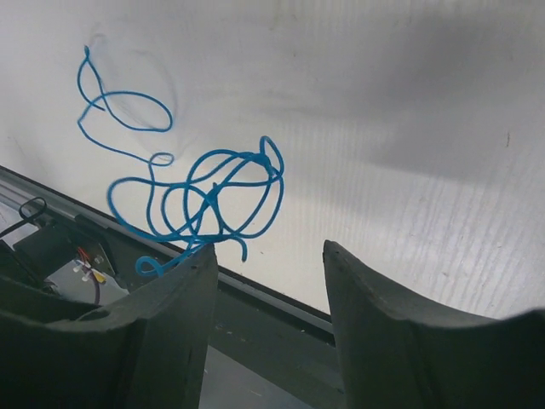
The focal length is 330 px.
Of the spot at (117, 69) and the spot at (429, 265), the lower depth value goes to the spot at (429, 265).
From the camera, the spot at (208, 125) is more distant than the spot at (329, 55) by 6.8 cm.
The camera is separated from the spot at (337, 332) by 12.5 cm.
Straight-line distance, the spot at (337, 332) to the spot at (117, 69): 23.5 cm.
